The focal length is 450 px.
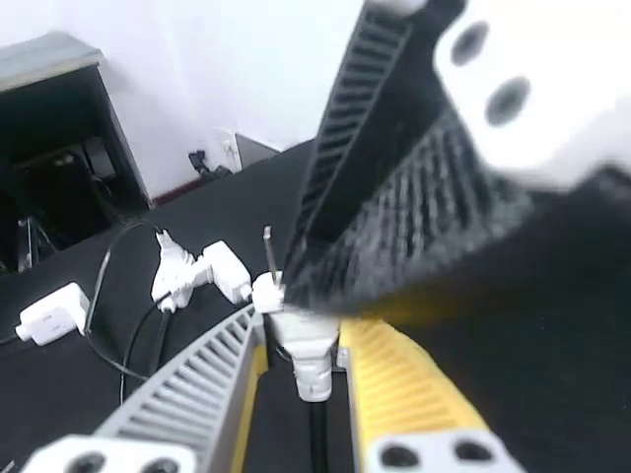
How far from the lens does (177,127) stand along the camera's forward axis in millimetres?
1725

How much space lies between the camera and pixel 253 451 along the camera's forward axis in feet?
0.915

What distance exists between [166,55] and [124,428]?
1.702m

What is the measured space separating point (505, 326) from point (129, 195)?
5.295 ft

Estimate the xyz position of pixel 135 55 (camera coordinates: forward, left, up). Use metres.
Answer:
(1.538, 0.577, 0.597)

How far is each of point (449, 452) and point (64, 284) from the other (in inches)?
17.33

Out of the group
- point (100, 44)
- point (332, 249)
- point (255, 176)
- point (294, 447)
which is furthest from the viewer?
point (100, 44)

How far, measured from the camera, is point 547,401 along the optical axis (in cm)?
28.3

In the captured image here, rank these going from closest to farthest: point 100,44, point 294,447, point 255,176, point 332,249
point 332,249 < point 294,447 < point 255,176 < point 100,44

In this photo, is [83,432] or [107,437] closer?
[107,437]

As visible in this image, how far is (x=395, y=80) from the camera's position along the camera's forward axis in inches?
3.76

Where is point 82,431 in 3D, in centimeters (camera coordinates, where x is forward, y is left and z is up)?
(30.6, 15.1, -13.6)

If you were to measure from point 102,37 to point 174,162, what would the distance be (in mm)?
493

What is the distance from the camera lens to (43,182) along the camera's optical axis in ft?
4.779

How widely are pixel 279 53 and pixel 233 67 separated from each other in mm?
270

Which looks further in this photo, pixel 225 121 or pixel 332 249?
pixel 225 121

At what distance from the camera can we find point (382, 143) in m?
0.099

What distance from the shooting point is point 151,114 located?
5.413 feet

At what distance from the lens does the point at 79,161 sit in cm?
149.4

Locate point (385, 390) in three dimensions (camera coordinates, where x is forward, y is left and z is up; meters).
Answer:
(0.092, -0.017, -0.033)

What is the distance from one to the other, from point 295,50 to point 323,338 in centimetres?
109.3

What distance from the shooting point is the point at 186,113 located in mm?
1717

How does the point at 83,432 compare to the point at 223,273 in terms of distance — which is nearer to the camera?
the point at 83,432
